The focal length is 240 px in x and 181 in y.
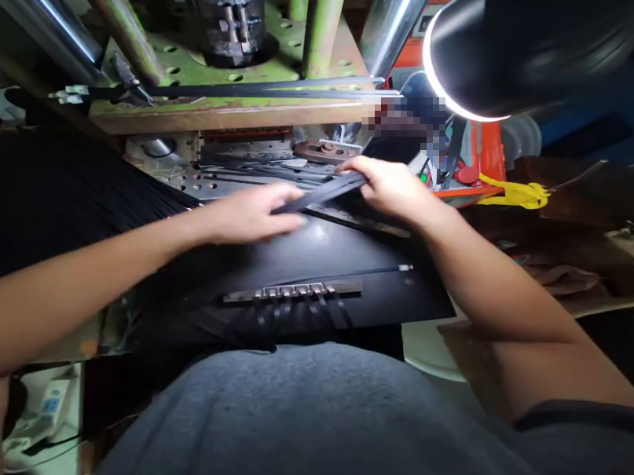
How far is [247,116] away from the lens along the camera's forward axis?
8.04 inches

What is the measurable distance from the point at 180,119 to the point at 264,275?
0.854ft

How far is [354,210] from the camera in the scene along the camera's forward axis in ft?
1.212

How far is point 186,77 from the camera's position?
0.197m

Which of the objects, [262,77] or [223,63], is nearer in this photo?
[262,77]

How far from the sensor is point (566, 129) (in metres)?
1.048

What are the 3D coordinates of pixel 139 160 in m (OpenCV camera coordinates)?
(-0.301, -0.173, 0.360)

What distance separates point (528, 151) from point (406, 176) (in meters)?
1.122

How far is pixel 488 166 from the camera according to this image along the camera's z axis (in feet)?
1.665

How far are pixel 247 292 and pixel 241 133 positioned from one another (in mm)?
312

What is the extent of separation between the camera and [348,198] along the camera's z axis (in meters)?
0.374

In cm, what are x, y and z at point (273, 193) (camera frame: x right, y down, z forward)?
(-4.4, -5.9, 23.6)

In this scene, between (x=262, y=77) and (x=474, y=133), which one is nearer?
(x=262, y=77)

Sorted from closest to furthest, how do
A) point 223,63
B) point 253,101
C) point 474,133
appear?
point 253,101, point 223,63, point 474,133

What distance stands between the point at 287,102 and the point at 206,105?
73 mm

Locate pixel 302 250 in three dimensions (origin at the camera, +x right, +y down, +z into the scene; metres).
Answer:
(-0.023, 0.024, 0.360)

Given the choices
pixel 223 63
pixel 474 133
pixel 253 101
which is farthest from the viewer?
pixel 474 133

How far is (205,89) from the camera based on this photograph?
195 mm

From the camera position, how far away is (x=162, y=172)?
0.360 metres

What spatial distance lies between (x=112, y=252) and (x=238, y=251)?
0.176 m

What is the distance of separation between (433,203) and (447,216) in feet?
0.072

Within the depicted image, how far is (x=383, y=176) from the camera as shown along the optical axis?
27.3 centimetres
